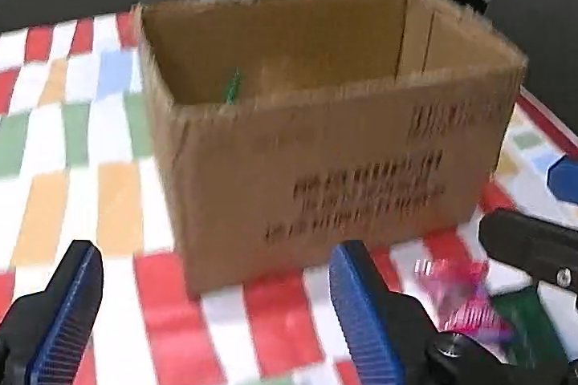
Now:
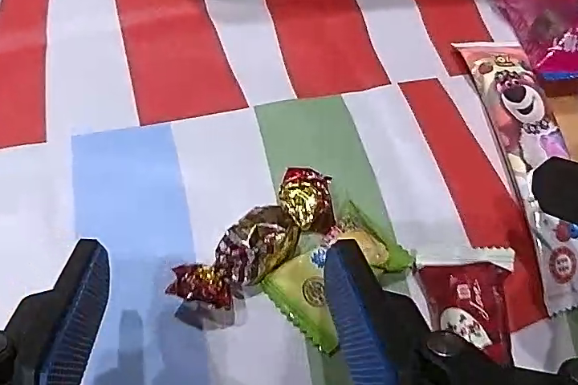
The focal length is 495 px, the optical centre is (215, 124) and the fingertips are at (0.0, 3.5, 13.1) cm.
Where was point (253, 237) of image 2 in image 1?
out of view
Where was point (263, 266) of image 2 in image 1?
out of view
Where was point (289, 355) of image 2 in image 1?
out of view
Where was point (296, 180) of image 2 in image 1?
out of view
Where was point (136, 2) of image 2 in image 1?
[153, 302]
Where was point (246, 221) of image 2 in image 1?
out of view
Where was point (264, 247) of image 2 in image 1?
out of view
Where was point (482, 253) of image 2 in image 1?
out of view
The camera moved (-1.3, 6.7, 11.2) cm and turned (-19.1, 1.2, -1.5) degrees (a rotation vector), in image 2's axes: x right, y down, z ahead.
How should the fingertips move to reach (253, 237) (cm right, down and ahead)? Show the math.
Match in image 1: out of view, so can't triangulate
Depth by eye: about 14.3 cm
Right of the camera = (x - centre x) * depth / focal length = (253 - 215) * 14.3 / 495 = 1.1 cm
Down from the camera = (y - centre y) * depth / focal length = (237 - 124) * 14.3 / 495 = 3.3 cm
Offset = (right, down, depth) - fingertips = (1.1, 3.3, 14.3) - (0.0, 3.5, 13.1) = (1.1, -0.2, 1.2) cm
Between the fingers? maybe
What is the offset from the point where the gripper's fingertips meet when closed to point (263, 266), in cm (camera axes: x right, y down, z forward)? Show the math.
Match in image 1: out of view, so can't triangulate
Depth by eye: about 14.3 cm
Right of the camera = (x - centre x) * depth / focal length = (263 - 215) * 14.3 / 495 = 1.4 cm
Down from the camera = (y - centre y) * depth / focal length = (266 - 124) * 14.3 / 495 = 4.1 cm
Offset = (right, down, depth) - fingertips = (1.4, 4.1, 14.3) - (0.0, 3.5, 13.1) = (1.4, 0.6, 1.2) cm
Between the fingers? maybe
